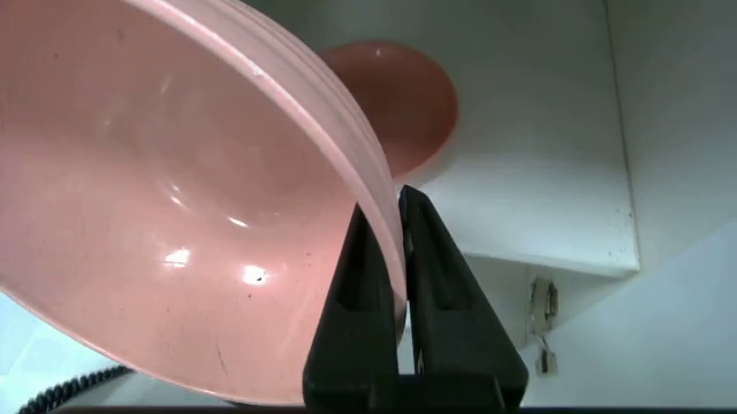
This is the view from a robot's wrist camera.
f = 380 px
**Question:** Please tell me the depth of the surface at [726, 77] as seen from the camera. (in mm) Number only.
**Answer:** 191

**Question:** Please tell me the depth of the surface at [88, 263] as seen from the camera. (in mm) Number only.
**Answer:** 143

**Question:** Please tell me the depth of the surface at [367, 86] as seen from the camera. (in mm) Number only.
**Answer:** 340

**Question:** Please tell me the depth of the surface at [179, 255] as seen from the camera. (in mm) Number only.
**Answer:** 159

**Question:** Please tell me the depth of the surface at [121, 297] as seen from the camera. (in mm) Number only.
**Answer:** 148

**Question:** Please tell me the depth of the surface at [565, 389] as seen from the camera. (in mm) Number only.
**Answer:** 343

